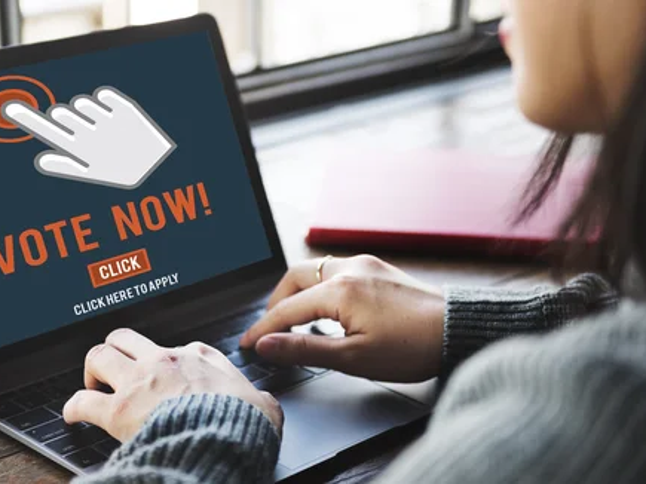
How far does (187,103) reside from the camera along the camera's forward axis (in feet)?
3.72

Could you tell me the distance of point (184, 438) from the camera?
721 mm

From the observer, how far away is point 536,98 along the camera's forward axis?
0.77 meters

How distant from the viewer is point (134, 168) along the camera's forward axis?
3.54 ft

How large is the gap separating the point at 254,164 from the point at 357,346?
30 centimetres

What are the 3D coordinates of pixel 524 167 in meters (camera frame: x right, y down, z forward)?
(0.28, -0.10, 1.49)

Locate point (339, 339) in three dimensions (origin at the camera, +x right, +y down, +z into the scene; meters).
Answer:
(0.01, 0.09, 0.96)

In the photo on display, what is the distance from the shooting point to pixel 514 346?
554mm

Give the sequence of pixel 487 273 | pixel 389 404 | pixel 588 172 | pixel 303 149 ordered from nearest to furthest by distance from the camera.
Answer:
pixel 588 172 < pixel 389 404 < pixel 487 273 < pixel 303 149

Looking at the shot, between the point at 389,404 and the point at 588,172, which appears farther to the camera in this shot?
the point at 389,404

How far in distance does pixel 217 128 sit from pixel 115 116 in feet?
0.39

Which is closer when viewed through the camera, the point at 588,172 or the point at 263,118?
the point at 588,172

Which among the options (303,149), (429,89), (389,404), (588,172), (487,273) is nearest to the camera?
(588,172)

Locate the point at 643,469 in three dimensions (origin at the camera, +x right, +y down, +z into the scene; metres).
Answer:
(0.15, 0.10, 0.50)

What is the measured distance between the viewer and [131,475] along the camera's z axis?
2.26 ft

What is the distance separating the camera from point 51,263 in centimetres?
101

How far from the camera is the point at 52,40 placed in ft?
3.45

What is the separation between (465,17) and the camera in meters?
2.25

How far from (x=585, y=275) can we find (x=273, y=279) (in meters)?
0.33

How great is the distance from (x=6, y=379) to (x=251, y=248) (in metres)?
0.31

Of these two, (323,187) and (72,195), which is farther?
(323,187)

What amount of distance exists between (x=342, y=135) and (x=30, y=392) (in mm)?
872

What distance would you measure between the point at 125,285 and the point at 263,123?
784 mm
